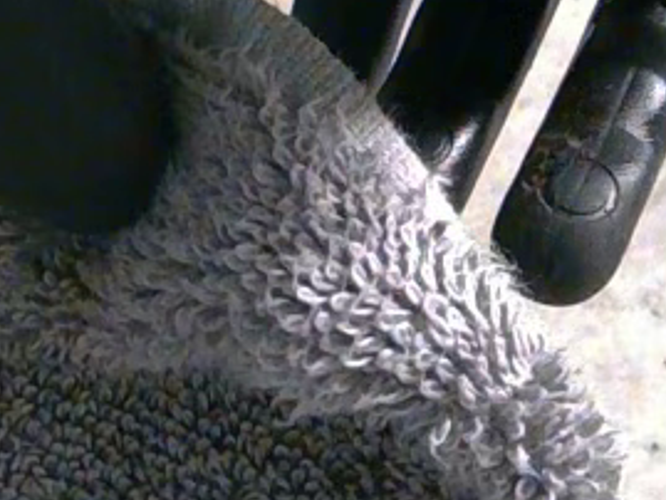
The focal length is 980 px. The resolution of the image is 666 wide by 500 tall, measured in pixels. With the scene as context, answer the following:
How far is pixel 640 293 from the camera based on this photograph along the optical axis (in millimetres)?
704

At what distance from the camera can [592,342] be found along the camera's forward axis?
2.288 feet

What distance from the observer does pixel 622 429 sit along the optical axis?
2.232 feet

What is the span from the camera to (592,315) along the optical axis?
0.705m

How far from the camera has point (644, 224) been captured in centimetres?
71.8
